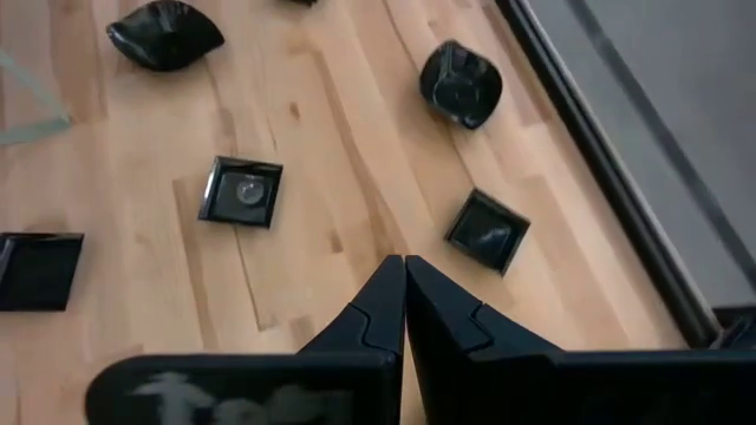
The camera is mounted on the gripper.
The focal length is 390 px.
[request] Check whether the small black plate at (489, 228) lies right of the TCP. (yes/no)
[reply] Yes
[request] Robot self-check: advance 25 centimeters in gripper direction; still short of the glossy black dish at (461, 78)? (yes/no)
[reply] Yes
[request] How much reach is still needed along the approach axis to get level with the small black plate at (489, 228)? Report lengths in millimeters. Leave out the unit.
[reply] 233
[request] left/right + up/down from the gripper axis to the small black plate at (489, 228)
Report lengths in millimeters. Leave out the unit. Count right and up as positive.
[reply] (95, -86)
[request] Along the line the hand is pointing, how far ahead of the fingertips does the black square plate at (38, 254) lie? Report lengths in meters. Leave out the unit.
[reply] 0.177
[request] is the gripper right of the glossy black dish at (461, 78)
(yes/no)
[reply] No
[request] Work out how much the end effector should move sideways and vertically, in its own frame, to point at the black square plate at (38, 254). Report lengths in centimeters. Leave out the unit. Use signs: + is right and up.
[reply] (-28.3, -8.6)
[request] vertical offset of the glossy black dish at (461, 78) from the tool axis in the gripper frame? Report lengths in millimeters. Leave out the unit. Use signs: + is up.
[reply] 44
